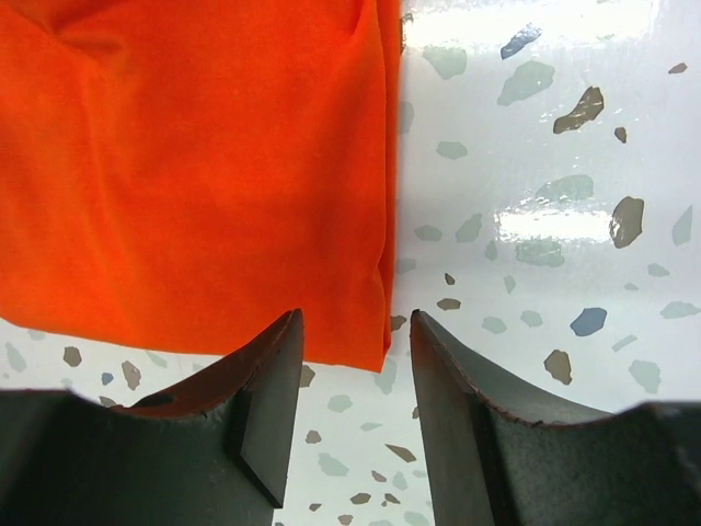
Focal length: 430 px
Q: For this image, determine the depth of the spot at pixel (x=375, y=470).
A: That's 24.6 cm.
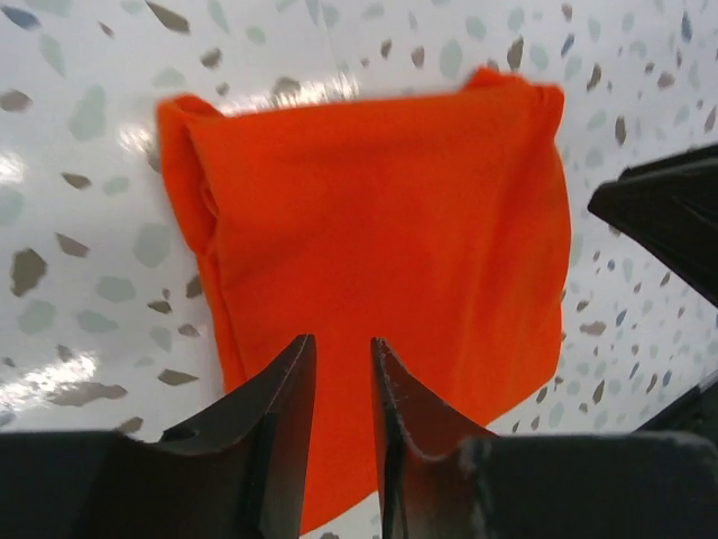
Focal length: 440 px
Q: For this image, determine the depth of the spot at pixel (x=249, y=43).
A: That's 20.4 cm.
